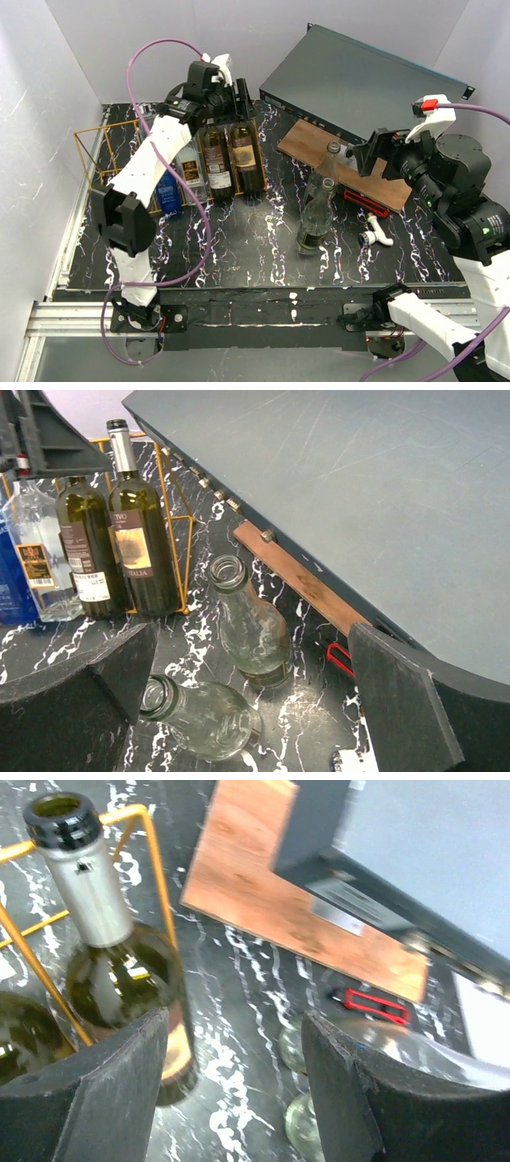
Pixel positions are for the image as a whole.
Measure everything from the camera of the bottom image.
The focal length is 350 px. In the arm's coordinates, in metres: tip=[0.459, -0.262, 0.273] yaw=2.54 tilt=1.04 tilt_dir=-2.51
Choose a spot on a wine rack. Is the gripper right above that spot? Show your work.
Wine rack: pixel (9, 931)
Going straight down, the gripper lands at: (123, 1005)
Error right in the image ≈ -0.090 m
Error up in the image ≈ 0.040 m
Image right, in the arm's axes = (cos(yaw), sin(yaw)) = (cos(2.54), sin(2.54)) = (-0.824, 0.566)
Image up, in the arm's axes = (-sin(yaw), cos(yaw)) = (-0.566, -0.824)
Move = error right × image right + error up × image up = -0.090 × (-0.824, 0.566) + 0.040 × (-0.566, -0.824) = (0.052, -0.084) m
Target = tip + move = (0.459, -0.262) + (0.052, -0.084) = (0.511, -0.346) m
Distance to move = √(0.052² + (-0.084)²) = 0.099 m
Lined up (within 0.02 m)? 0.099 ≥ 0.02, so no
